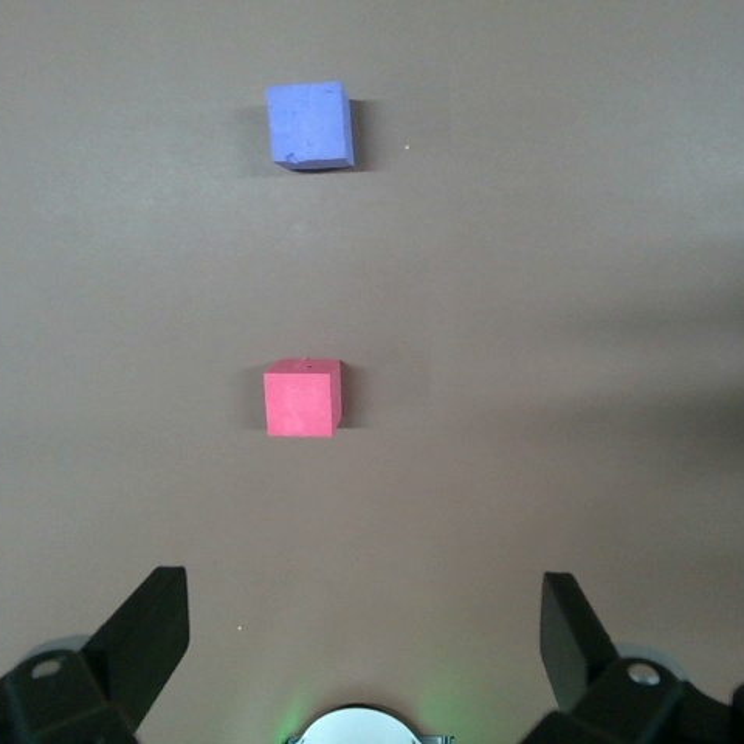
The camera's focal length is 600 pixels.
Prompt: Which way, and how far, should the hand shift sideways to be centered on the block seen at (x=307, y=112)?
Response: Left: 2.6 in.

Prompt: How far forward is the block seen at (x=307, y=112), measured from the fingertips along where the gripper points?
Response: 13.4 in.

